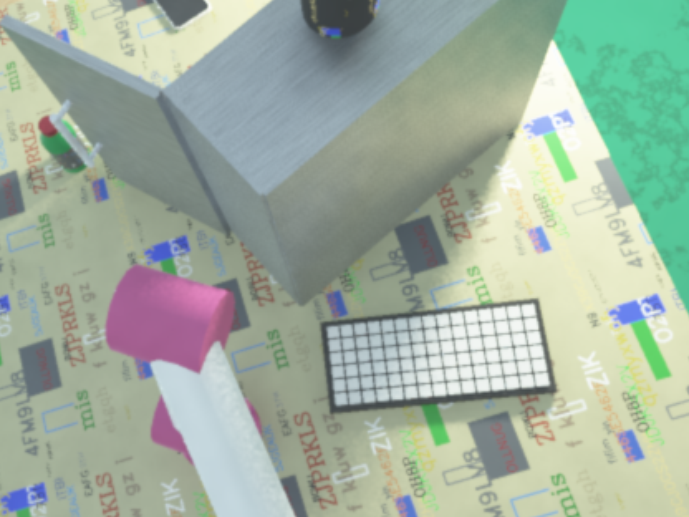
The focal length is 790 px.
the bottle at [62, 146] z distance from camera	115.3 cm
range the bottle at [62, 146] to the keyboard at [438, 357]	63.5 cm
d(the surface at [115, 244], the surface at [282, 259])	37.9 cm
